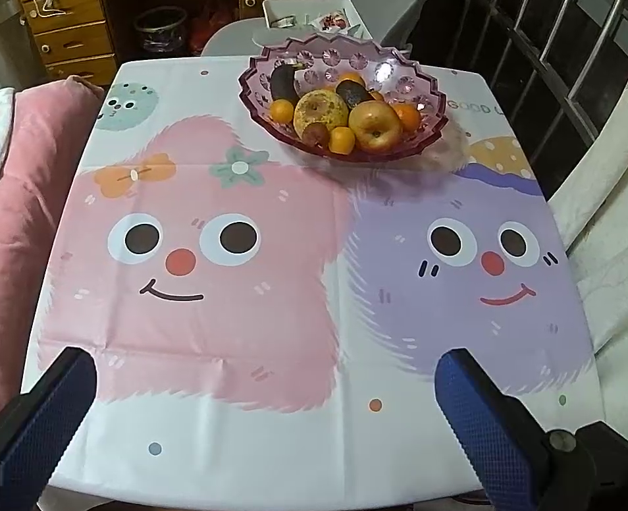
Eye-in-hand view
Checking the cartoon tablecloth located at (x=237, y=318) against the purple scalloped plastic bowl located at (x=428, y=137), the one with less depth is the cartoon tablecloth.
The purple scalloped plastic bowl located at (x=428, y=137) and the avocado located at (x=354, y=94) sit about 4.4 in from each other.
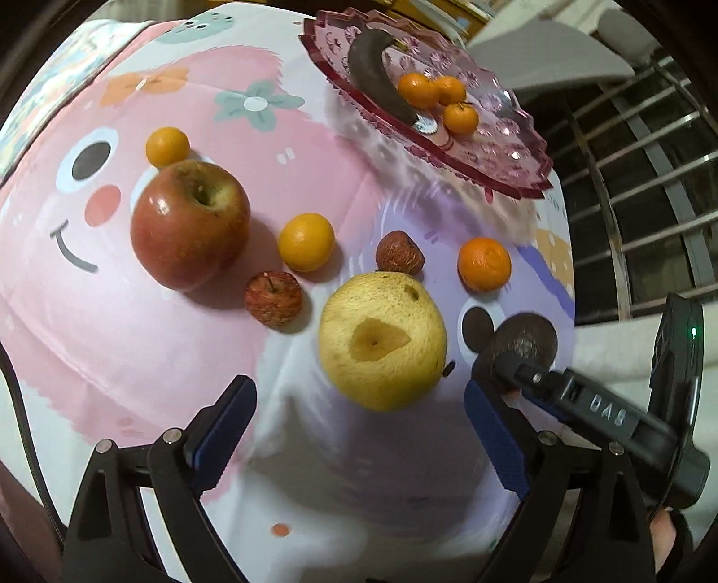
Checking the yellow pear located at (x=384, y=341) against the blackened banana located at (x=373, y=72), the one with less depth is the yellow pear.
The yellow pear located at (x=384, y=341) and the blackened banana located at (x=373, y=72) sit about 9.1 in from each other.
